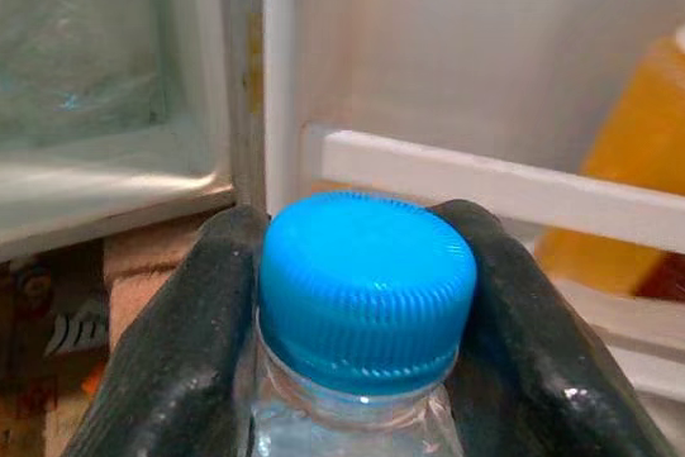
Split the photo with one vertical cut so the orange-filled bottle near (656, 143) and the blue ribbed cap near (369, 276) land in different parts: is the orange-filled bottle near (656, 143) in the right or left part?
right
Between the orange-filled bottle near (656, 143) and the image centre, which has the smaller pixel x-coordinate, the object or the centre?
the centre
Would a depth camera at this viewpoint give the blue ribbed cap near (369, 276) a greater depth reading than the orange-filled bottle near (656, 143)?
no
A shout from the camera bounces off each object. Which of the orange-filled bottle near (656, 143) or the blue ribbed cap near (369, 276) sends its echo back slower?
the orange-filled bottle
